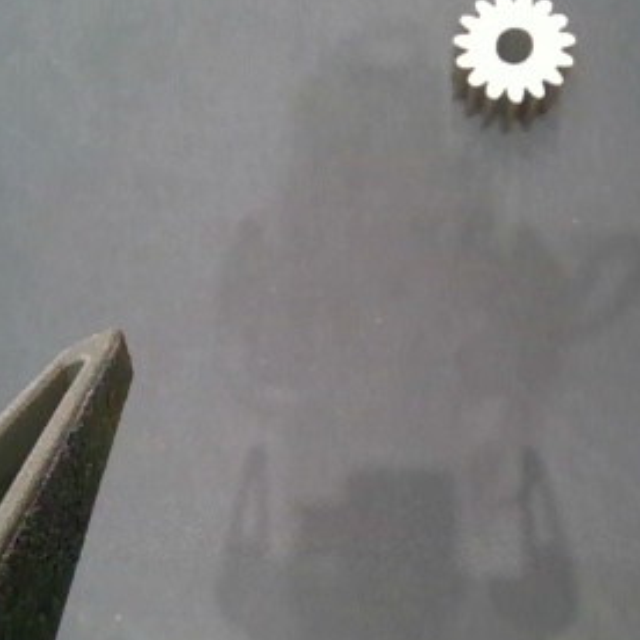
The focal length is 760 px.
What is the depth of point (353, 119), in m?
0.30
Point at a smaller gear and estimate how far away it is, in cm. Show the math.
Position in the image: (518, 40)
Endpoints: (463, 32), (562, 72)
Size in the image = √((562 − 463)² + (72 − 32)²) = 107 px
Real size ≈ 3.9 cm
Distance from the camera = focal length × real size / size in the image = 760 × 3.9 / 107 = 27.7 cm
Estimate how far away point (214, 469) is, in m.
0.29
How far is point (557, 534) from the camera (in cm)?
27.9
